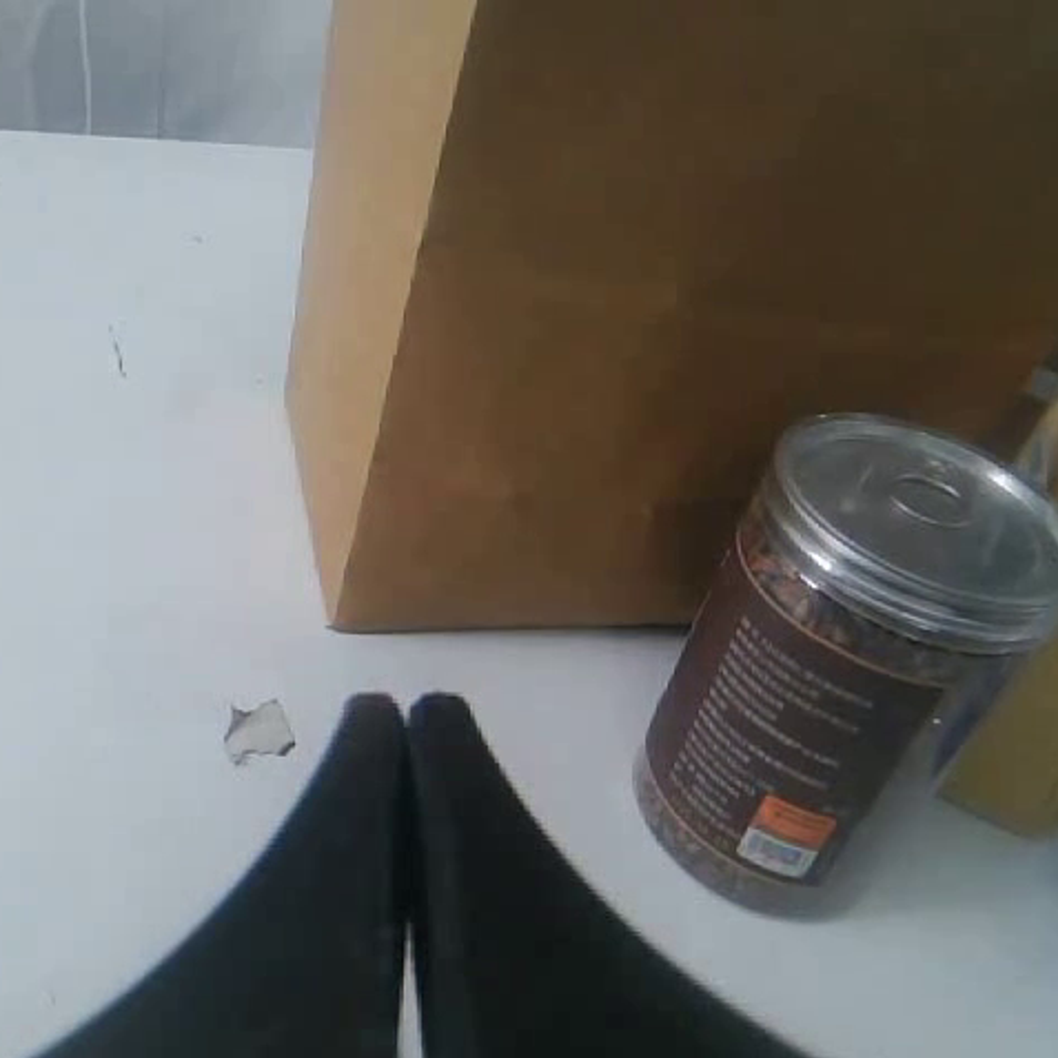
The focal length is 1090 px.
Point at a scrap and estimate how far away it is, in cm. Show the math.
Pixel: (258, 728)
Edges: (225, 737), (288, 726)
Size in pixels = √((288 - 225)² + (737 - 726)²) = 64 px
Real size ≈ 1.9 cm
Depth = focal length × real size / size in pixels = 1090 × 1.9 / 64 = 32.4 cm
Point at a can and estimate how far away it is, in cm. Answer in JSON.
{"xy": [850, 655], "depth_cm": 25.4}
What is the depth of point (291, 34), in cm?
72.7
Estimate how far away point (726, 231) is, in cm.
28.2
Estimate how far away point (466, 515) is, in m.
0.334
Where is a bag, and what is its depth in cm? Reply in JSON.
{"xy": [682, 287], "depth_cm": 29.1}
